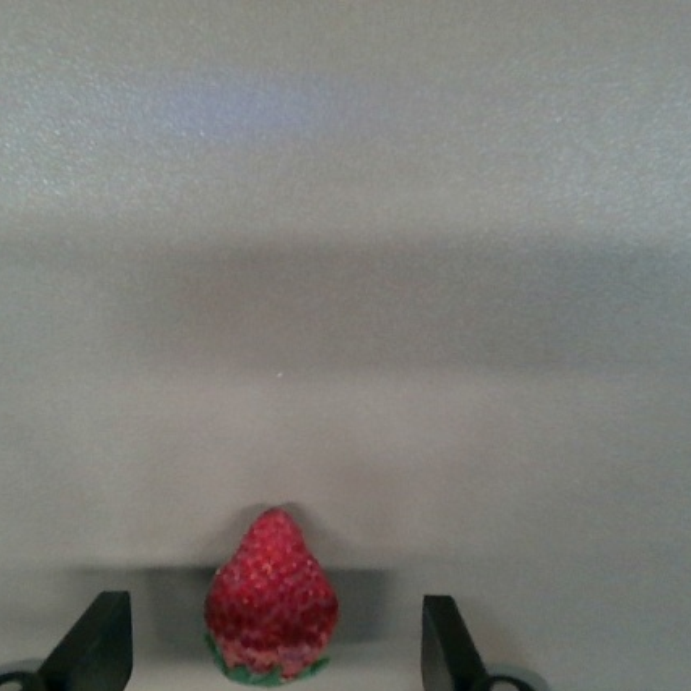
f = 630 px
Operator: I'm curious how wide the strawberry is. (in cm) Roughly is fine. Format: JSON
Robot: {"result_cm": 3}
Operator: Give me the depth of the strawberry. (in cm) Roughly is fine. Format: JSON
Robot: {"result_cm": 14}
